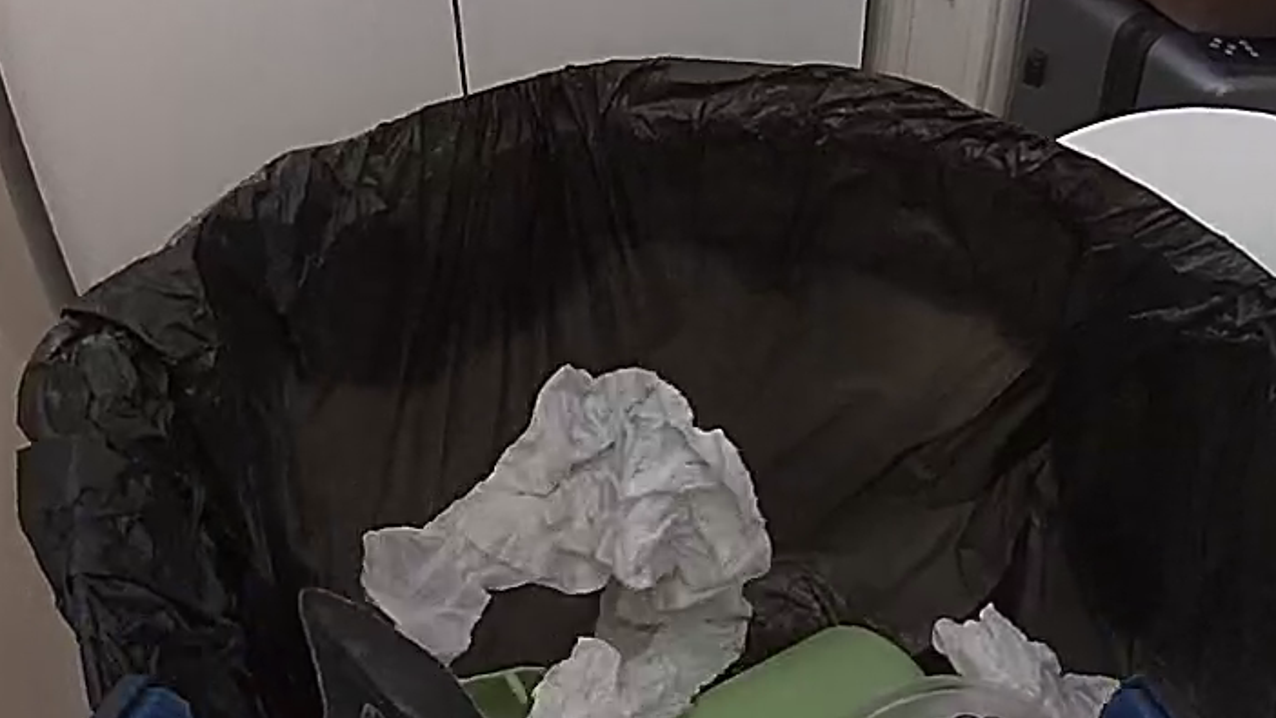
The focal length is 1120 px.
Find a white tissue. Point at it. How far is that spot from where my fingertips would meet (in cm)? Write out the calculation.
Where the fingertips would meet: at (639, 664), depth ~ 13.1 cm
White tissue: at (617, 498), depth ~ 27.4 cm
Ahead = object depth - fingertip depth = 27.4 - 13.1 = 14.3 cm
Right of the fingertips ~ -0.6 cm
Down from the fingertips ~ -0.4 cm
Straight-line distance = sqrt(ahead**2 + right**2 + down**2) = sqrt(14.3**2 + (-0.6)**2 + (-0.4)**2) = 14.3 cm
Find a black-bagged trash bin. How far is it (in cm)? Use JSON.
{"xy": [980, 368], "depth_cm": 29.3}
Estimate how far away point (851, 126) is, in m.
0.272
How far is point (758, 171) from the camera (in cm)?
28.6
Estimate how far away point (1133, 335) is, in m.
0.243
